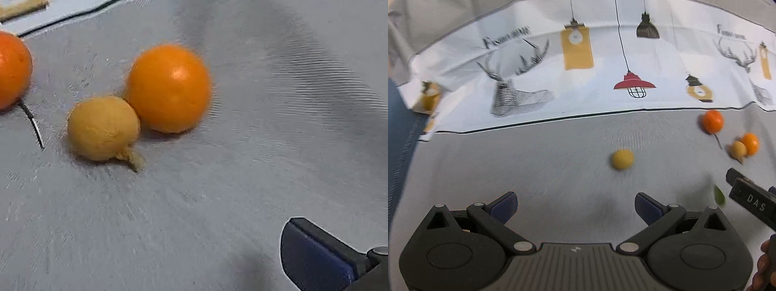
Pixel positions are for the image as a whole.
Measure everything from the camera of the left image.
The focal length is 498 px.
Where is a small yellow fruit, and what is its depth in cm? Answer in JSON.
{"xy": [102, 128], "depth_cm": 20.9}
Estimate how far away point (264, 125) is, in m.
0.210
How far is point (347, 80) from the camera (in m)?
0.213
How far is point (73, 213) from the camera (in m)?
0.194
